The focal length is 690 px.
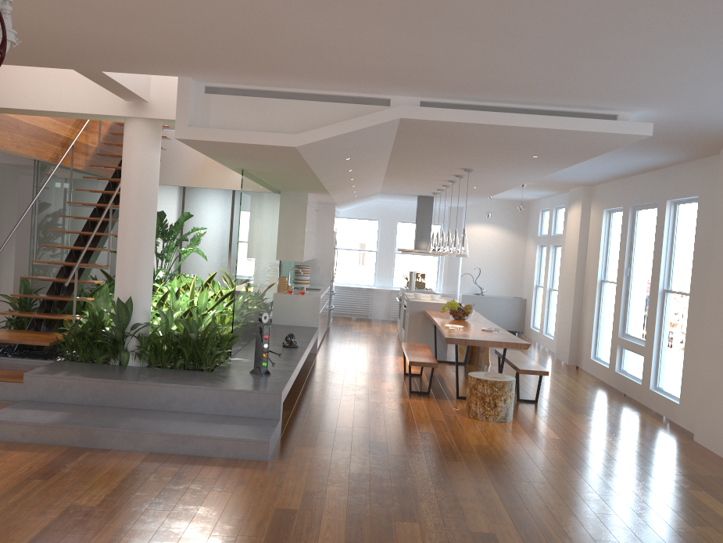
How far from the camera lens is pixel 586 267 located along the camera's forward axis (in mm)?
10383

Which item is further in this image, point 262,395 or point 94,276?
point 94,276

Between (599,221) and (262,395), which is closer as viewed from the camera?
(262,395)

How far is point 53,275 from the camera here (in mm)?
8284

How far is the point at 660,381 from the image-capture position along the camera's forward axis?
7.78 meters

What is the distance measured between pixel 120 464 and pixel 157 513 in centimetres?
90

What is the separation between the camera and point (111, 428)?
498 centimetres

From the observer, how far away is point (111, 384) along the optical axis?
5.57m

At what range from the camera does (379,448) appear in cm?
549

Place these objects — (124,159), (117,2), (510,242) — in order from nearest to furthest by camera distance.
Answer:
(117,2) < (124,159) < (510,242)

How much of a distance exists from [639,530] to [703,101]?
277 centimetres

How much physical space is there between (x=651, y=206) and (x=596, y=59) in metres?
5.02

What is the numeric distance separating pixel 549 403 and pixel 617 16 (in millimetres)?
5333

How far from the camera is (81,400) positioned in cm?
558

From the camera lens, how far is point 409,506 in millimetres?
4315

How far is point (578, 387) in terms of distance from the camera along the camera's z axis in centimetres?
874

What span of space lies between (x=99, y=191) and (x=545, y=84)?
5.74 m

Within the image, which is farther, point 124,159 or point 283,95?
point 124,159

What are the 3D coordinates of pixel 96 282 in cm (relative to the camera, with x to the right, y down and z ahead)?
(-273, 12, 712)

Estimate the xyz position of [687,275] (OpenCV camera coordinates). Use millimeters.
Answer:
(3464, 46, 7393)

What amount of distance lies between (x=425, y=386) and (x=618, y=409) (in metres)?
2.14

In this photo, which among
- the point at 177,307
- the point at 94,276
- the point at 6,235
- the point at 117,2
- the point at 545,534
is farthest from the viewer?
the point at 6,235

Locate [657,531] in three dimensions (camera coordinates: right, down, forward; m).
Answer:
(1.80, 1.58, 4.21)
